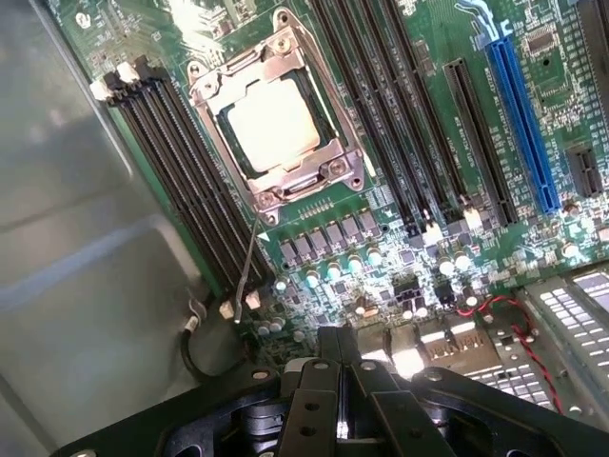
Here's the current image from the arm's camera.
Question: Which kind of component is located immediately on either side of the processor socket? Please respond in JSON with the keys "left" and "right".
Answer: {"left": "memory slots", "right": "memory slots"}

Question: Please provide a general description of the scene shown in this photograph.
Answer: The photograph shows the inside of a metal computer case containing a green circuit board with a processor socket, long memory slots and expansion slots. A smooth grey metal surface fills the left side, and a metal section with rows of openings is visible at the lower right. A black gripper extends into the view from the bottom edge.

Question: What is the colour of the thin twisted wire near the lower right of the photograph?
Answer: Red

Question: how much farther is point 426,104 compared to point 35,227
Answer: 0.030 m

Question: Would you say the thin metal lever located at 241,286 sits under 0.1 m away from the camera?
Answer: no

